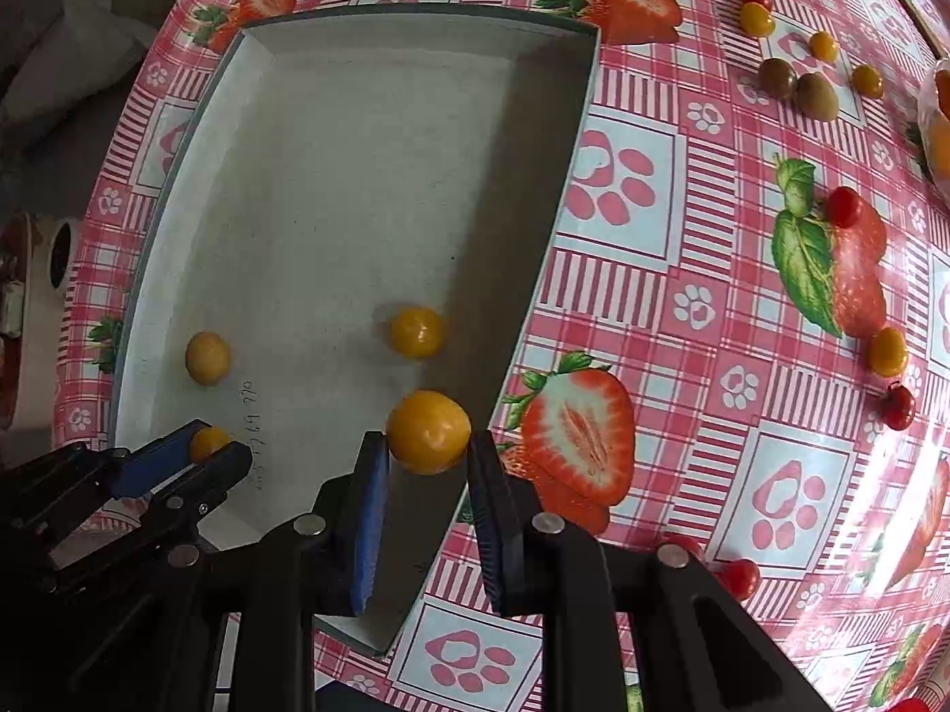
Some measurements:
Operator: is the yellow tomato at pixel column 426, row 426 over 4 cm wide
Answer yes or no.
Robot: No
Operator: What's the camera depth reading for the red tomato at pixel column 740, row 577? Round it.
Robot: 12 cm
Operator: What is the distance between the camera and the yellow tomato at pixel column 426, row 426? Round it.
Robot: 11 cm
